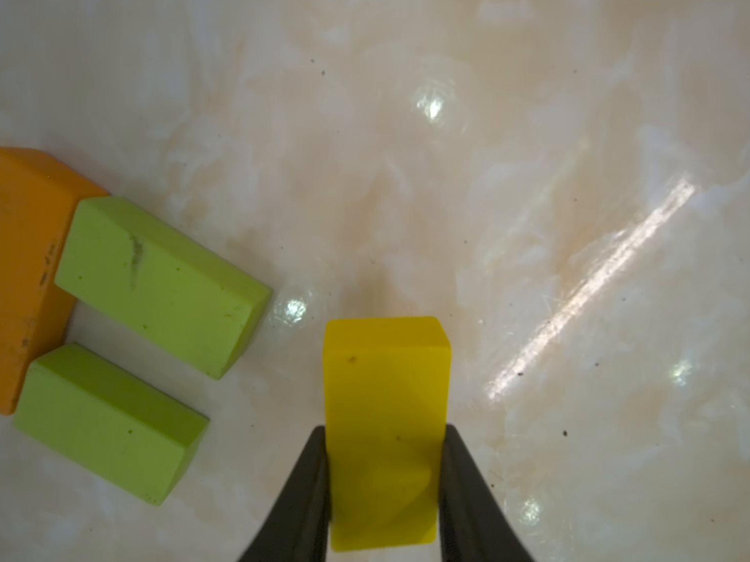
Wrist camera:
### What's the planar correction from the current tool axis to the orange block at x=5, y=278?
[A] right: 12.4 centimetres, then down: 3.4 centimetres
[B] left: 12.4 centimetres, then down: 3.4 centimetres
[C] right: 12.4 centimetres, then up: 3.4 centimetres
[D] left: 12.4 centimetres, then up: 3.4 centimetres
D

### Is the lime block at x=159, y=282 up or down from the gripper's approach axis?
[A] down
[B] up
B

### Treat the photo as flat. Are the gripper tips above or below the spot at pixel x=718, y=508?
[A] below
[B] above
B

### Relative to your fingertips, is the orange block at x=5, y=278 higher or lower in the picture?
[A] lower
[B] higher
B

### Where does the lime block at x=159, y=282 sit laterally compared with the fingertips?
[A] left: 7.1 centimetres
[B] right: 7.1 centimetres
A

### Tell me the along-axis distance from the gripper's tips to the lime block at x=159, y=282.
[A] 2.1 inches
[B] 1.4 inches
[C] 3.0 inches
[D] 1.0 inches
D

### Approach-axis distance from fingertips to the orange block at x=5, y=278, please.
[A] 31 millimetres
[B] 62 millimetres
A

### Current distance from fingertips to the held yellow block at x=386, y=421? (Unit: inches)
0.9 inches

